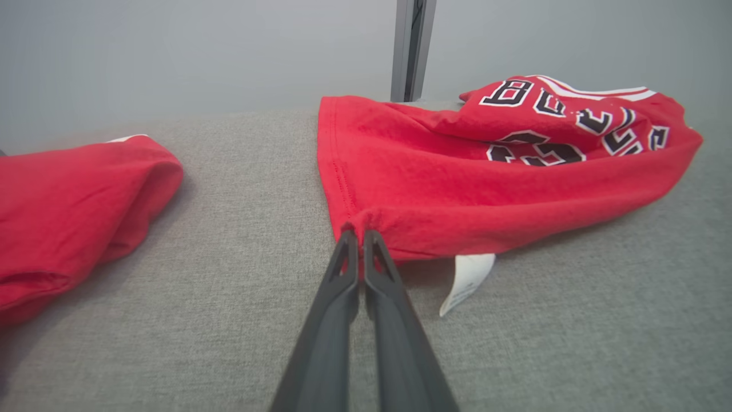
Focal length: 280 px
What's the distance to pixel x=72, y=78 from the camera position? -> About 51.1 cm
Please report the distance between the lens and pixel x=192, y=262. -> About 15.9 cm
How far away does pixel x=663, y=337 sit from the point where this was shot? -> About 13.0 cm
Which is further off, pixel x=235, y=193 or pixel x=392, y=35? -> Pixel x=392, y=35
How far away does pixel x=541, y=184 sit from the point where this was shot? -> About 17.7 cm
Is it more than 120 cm from the camera to pixel x=572, y=20? -> No
Please compute the straight-line distance between pixel x=572, y=20 and pixel x=192, y=262. -> About 73.0 cm
